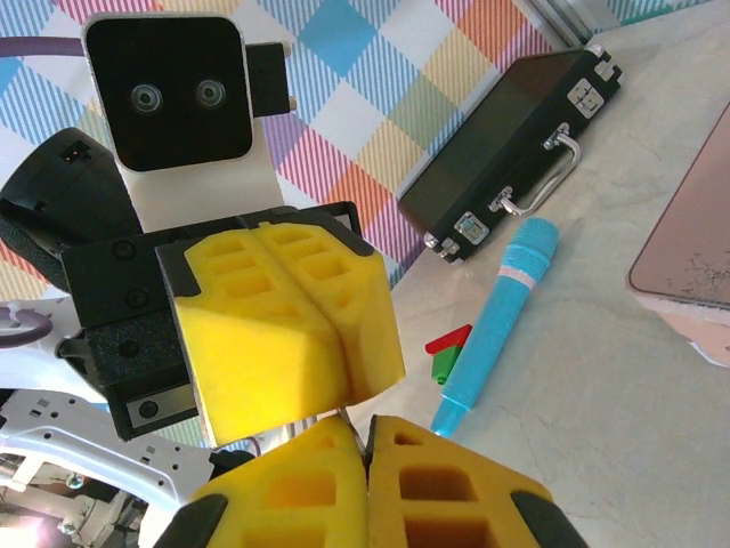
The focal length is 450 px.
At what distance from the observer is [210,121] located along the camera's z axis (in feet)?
0.455

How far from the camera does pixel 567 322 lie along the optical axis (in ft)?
1.295

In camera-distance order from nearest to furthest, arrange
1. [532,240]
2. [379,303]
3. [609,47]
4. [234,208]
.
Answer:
[379,303]
[234,208]
[532,240]
[609,47]

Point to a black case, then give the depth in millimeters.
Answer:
(502, 148), 537 millimeters

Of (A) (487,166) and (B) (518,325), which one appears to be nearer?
(B) (518,325)

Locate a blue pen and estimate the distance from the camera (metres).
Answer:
(497, 320), 0.430 metres

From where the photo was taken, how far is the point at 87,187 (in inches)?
7.56

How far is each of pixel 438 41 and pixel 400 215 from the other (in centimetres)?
27.6

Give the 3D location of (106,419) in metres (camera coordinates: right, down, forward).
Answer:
(-0.247, 0.140, 0.433)

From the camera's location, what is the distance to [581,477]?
308 mm

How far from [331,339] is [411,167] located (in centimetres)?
69.7

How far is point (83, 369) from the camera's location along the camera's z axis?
0.267 m

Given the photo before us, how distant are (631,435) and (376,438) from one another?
292mm

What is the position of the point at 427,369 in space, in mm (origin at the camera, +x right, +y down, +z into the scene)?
(79, 109, 523)

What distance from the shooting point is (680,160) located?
39.6cm

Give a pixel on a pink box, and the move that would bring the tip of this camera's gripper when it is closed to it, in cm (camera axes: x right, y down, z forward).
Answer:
(695,251), offset (17.9, -4.8, 14.6)

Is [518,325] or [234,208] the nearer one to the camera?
[234,208]

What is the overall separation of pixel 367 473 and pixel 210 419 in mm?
41

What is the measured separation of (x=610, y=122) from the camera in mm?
508

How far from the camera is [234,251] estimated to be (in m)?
0.115
